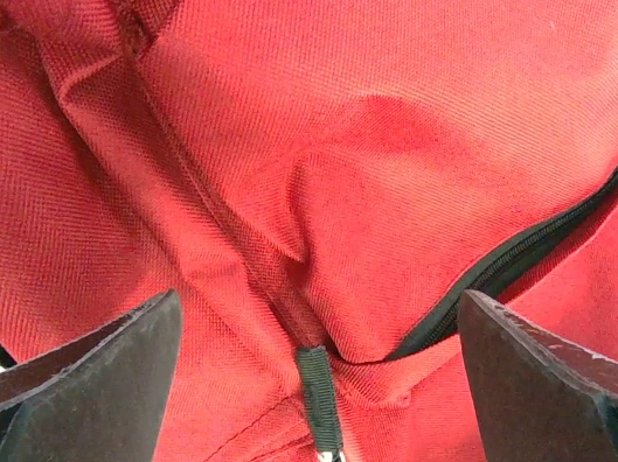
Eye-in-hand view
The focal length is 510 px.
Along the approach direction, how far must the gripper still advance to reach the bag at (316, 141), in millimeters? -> Looks like 39 mm.
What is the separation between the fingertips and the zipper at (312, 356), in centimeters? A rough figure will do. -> Estimated at 3 cm.
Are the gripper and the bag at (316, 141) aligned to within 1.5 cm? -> No
